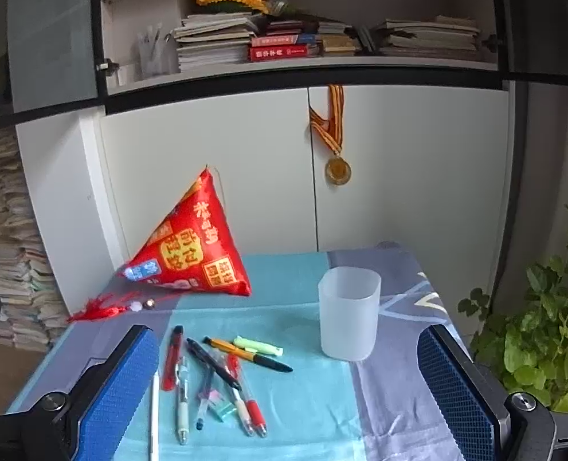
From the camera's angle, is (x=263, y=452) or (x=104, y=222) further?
(x=104, y=222)

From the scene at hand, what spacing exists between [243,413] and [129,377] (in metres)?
0.281

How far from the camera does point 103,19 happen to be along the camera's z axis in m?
0.689

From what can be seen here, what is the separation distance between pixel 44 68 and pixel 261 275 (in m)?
0.713

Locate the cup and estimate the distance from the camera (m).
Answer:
(348, 314), 0.370 m

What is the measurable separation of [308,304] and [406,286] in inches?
6.24

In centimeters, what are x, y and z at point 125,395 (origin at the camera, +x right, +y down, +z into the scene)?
(-4.6, 4.8, 8.8)

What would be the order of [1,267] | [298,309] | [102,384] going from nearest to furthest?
1. [102,384]
2. [298,309]
3. [1,267]

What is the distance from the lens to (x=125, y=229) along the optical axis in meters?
0.883

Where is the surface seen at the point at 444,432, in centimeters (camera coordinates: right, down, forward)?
(15.8, 19.9, 28.1)

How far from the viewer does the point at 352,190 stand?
82.7 centimetres

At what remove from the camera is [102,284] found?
0.880 meters

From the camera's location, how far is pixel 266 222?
86.5cm

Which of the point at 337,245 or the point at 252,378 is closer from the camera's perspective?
the point at 252,378

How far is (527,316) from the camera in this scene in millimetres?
486

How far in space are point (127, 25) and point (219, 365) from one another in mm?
857

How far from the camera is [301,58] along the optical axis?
2.396ft

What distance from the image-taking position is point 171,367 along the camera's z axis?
401 millimetres
